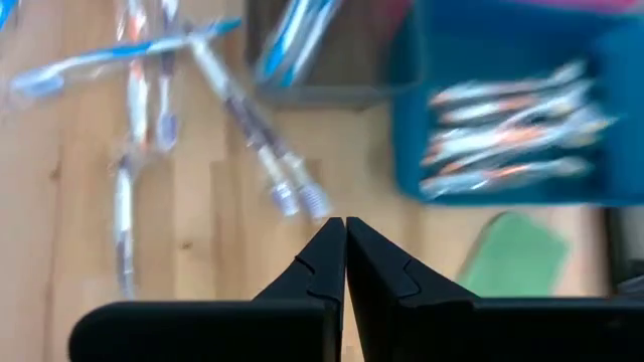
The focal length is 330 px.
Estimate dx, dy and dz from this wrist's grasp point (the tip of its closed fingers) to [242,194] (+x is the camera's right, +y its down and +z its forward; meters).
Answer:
(-0.081, -0.004, 0.183)

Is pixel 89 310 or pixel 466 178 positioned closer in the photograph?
pixel 89 310

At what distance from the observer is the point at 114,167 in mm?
272

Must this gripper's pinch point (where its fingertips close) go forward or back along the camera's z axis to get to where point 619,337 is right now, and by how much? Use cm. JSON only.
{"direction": "back", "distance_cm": 7.3}

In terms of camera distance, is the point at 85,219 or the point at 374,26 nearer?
the point at 85,219

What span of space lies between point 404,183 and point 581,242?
228 mm

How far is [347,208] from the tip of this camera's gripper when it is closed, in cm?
20.2

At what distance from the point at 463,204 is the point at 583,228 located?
182 millimetres

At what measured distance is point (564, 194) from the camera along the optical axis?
0.342 metres

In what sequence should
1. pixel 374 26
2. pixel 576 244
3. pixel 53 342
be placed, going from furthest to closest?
pixel 576 244 > pixel 374 26 > pixel 53 342

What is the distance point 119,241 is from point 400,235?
0.248 m

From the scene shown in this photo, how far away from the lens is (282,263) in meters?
0.294

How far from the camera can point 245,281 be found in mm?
286

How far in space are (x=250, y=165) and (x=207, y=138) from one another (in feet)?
0.144

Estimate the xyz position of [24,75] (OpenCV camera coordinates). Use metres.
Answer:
(-0.242, -0.083, 0.264)

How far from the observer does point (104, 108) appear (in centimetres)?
27.4

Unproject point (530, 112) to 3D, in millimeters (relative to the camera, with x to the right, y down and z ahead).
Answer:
(213, -67, 328)

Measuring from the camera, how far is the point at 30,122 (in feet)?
0.864

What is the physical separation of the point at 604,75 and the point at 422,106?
0.246 metres

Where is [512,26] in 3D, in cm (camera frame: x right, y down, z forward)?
(19.2, -15.2, 32.4)

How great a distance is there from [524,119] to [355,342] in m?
0.274

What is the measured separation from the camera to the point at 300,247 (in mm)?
298

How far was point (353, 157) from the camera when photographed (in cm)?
31.5

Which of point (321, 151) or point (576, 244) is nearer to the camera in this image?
point (321, 151)

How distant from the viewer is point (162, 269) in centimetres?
27.4

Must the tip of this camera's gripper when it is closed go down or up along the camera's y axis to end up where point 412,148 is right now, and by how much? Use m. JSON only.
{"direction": "up", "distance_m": 0.044}

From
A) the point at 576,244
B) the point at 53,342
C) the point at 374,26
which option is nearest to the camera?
the point at 53,342
